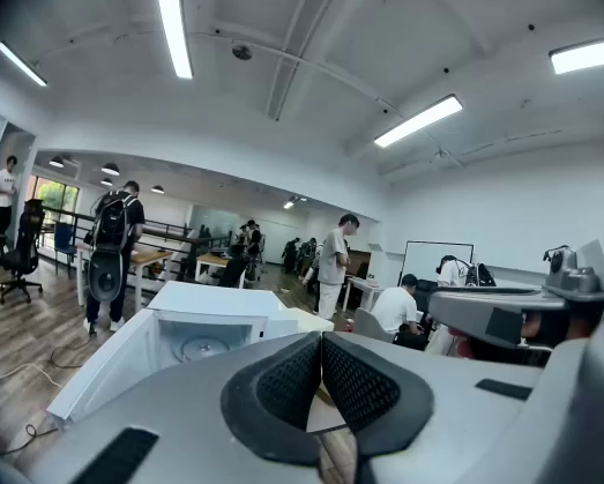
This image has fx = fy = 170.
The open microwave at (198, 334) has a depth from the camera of 0.6 metres.
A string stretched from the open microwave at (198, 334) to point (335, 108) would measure 3.1 metres.
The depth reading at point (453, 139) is 1.7 metres.
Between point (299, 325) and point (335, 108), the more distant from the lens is point (335, 108).
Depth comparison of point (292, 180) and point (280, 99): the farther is point (292, 180).
